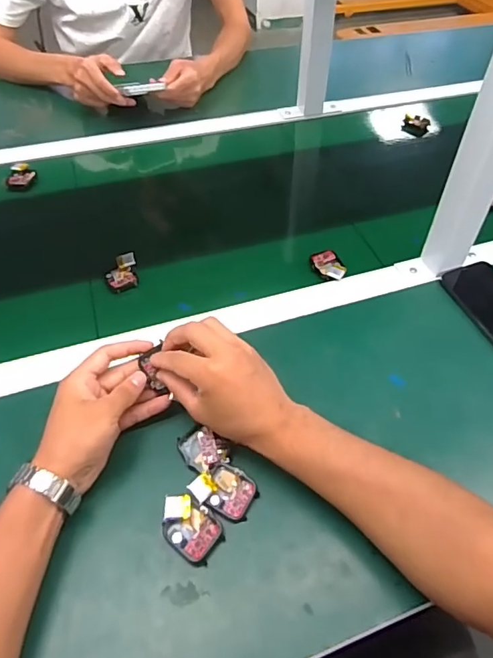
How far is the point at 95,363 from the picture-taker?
1.478 feet

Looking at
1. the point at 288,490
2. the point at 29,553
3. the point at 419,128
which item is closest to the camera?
the point at 29,553

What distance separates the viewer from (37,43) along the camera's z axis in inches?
41.15

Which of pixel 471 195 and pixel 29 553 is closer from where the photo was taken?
pixel 29 553

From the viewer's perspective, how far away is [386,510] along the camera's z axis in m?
0.39

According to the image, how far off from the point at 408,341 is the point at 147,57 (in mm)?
843

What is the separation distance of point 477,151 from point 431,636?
1.655 feet

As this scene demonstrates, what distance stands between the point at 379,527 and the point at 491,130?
1.235 feet

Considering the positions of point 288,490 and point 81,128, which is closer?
point 288,490

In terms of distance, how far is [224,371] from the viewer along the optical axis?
0.41 metres

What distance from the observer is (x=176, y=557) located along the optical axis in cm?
42.7

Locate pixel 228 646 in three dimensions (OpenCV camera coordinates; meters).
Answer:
(-0.012, 0.231, 0.392)

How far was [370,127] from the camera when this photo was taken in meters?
0.85

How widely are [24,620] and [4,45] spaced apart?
92.6 cm

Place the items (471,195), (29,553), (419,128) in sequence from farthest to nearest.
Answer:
(419,128), (471,195), (29,553)

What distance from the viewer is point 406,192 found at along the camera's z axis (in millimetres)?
888

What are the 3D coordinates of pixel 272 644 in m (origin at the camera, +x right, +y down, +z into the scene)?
(0.021, 0.230, 0.391)

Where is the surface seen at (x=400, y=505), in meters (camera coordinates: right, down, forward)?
(0.118, 0.132, 0.384)

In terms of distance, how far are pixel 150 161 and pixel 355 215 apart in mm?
425

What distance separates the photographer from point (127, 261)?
1.995 ft

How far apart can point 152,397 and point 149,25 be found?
82.7cm

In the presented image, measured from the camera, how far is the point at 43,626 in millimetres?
397
